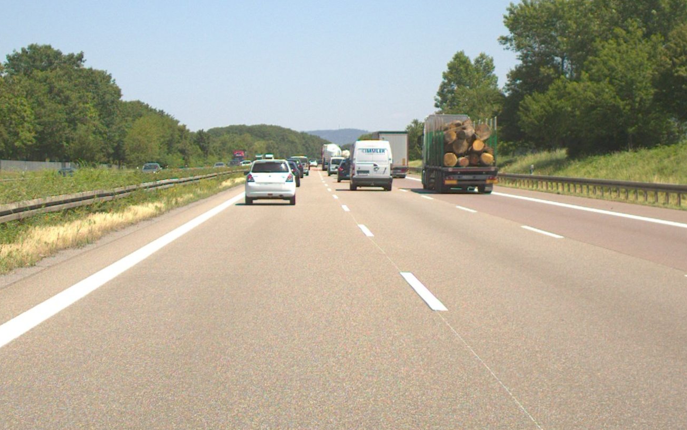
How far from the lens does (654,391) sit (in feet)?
39.4

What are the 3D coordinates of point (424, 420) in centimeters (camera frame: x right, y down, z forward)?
(47, 118, 1056)

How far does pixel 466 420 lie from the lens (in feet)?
34.7

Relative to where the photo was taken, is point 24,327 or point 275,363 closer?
point 275,363

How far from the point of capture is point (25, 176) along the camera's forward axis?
34.7m

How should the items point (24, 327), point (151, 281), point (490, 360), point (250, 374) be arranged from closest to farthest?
point (250, 374) → point (490, 360) → point (24, 327) → point (151, 281)

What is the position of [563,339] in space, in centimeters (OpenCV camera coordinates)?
(187, 105, 1552)

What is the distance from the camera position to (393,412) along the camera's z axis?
35.9 feet

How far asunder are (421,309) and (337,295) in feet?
6.25

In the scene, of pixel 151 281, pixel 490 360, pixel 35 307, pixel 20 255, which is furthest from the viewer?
pixel 20 255

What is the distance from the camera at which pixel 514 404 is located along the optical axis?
11305mm

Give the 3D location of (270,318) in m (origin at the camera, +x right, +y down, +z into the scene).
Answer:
(-0.70, 0.98, 17.27)

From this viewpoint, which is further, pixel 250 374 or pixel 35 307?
pixel 35 307

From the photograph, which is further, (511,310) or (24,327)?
(511,310)

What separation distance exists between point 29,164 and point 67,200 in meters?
1.55

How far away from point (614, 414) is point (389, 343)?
4208mm

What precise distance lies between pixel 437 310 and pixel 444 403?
6.84m

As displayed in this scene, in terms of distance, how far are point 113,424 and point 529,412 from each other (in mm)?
2547

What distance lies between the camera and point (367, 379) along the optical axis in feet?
41.1

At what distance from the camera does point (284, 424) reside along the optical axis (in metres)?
10.4

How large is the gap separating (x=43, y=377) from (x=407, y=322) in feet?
16.7

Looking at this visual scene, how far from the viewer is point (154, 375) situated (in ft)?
41.3

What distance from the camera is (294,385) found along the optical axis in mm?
12067
